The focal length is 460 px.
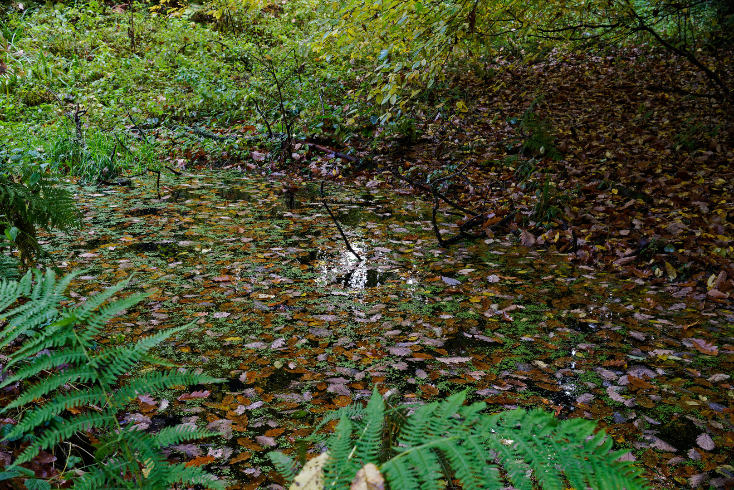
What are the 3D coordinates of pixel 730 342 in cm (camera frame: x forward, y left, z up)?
(304, -241, -65)

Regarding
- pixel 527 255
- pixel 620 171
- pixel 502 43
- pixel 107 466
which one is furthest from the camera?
pixel 502 43

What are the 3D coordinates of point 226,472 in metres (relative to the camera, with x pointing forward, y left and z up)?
(1.92, 0.59, -0.95)

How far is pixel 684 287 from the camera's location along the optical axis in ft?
12.3

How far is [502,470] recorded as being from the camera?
6.50ft

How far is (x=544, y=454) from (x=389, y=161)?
21.7 ft

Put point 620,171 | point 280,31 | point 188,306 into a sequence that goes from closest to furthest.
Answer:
point 188,306 → point 620,171 → point 280,31

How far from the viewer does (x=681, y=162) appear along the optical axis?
600cm

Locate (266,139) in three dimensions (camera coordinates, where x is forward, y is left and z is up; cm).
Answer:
(790, 173, 182)

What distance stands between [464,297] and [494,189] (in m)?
2.75

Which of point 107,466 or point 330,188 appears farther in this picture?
point 330,188

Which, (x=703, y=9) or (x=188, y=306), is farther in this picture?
(x=703, y=9)

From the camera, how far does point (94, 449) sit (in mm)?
1798

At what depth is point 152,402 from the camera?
7.57ft

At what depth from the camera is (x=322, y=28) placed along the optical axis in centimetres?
511

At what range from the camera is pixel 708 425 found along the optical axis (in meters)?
2.30

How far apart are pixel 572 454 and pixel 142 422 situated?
195 cm

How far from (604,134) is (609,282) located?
419 cm

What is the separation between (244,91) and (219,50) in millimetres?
3532

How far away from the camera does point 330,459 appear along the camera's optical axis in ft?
2.85

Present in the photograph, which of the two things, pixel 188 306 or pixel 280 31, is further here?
pixel 280 31

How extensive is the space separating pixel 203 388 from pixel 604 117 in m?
7.92

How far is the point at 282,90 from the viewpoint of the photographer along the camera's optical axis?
8.84 m
